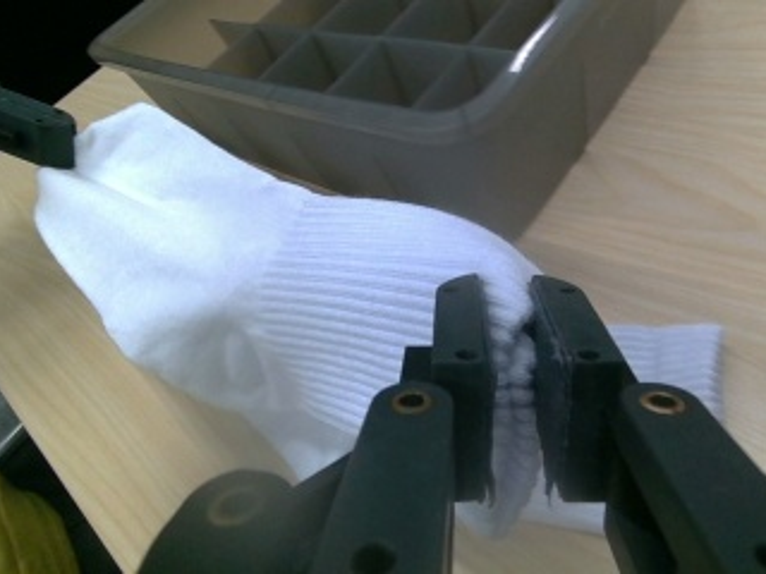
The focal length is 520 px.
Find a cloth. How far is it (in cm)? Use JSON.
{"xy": [257, 281], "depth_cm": 15.6}
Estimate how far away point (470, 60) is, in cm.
24.4
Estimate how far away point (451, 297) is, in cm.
9.7
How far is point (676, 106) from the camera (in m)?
0.250
